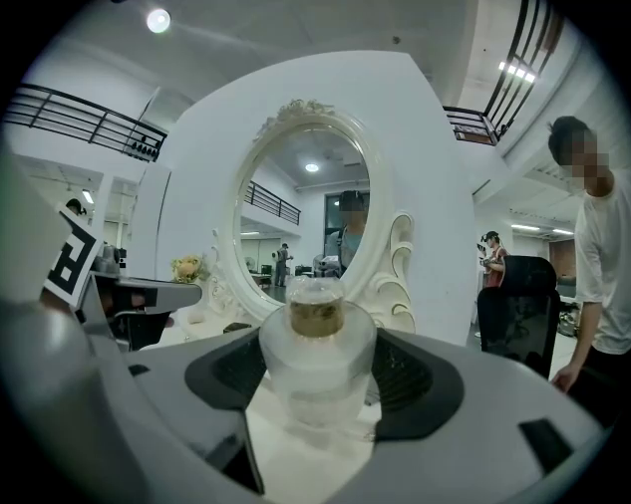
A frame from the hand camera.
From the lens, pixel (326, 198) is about 38.7 cm away.
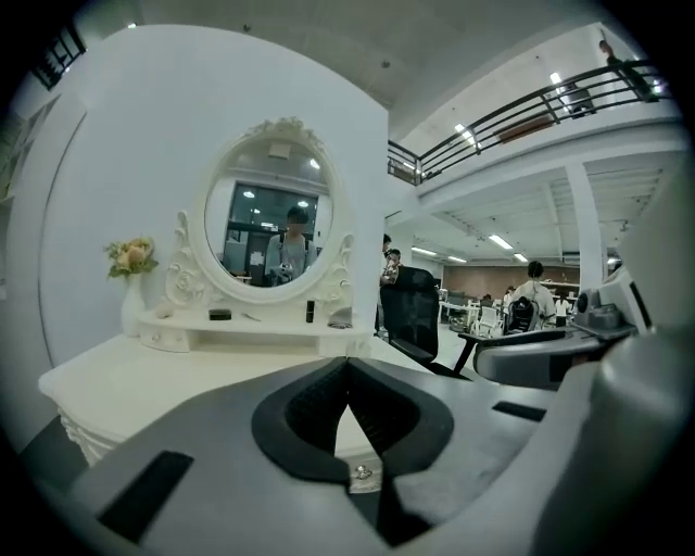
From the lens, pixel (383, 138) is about 68.7 cm away.
